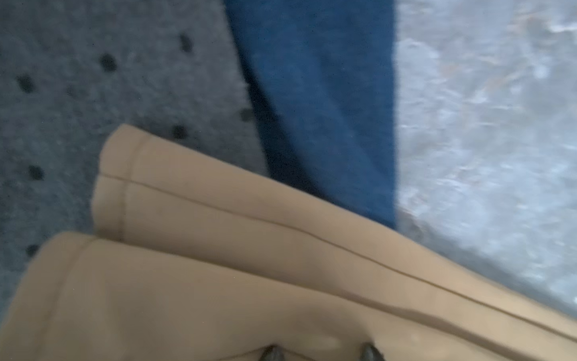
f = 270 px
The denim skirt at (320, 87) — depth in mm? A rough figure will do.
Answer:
approximately 100 millimetres
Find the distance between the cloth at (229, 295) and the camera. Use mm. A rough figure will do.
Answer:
approximately 97 millimetres
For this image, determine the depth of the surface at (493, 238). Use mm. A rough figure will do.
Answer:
approximately 109 millimetres
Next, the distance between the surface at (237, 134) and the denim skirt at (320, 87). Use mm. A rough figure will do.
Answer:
approximately 36 millimetres
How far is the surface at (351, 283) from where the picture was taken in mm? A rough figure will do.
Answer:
approximately 105 millimetres
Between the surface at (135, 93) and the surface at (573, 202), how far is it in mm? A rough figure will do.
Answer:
approximately 190 millimetres
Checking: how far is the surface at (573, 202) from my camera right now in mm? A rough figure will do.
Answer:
approximately 111 millimetres
